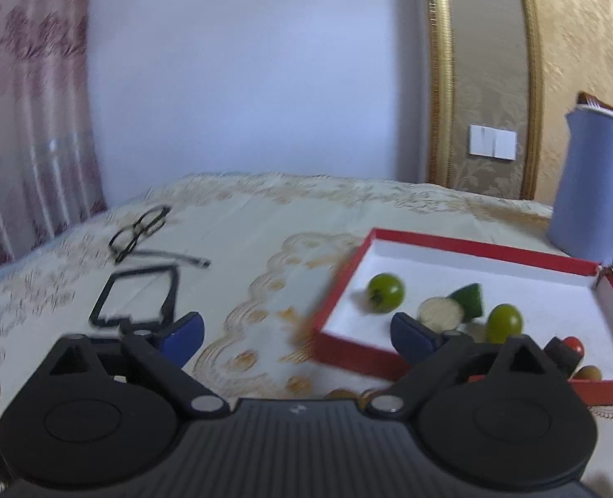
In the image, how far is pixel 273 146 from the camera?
95.0cm

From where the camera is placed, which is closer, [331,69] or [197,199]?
[197,199]

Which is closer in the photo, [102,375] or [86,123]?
[102,375]

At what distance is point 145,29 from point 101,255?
932 millimetres

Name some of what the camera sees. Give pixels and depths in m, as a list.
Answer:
- tray (340, 347): 0.200 m
- green wedge (470, 300): 0.229 m

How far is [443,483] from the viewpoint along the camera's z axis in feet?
0.123

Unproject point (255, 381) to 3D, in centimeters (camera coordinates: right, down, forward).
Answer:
(-3.5, 9.3, 20.1)

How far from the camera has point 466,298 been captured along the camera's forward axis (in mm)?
231

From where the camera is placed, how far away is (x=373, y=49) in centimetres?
78.3

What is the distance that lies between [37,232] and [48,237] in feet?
0.196

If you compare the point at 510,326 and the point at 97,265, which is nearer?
the point at 510,326

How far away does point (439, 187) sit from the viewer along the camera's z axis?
0.627 meters

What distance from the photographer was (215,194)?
1.975ft

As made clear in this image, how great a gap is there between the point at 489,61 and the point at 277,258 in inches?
34.29

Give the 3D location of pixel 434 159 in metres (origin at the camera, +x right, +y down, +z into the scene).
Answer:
(0.374, -0.257, 0.819)

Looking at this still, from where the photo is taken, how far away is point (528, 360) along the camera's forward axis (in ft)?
0.232

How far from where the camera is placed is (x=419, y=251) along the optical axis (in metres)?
0.338

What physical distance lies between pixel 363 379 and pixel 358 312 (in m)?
0.076
